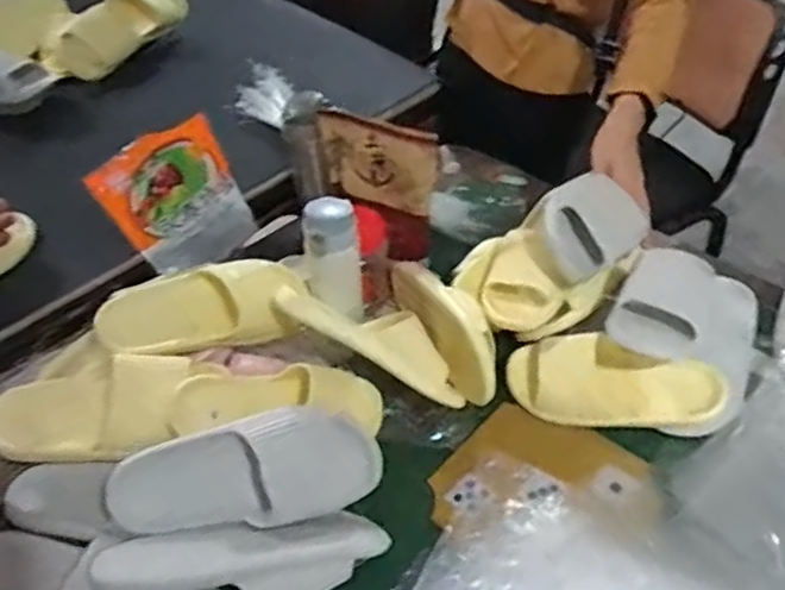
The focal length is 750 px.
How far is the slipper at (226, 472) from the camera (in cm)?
78.2
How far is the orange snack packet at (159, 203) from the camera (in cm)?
102.2
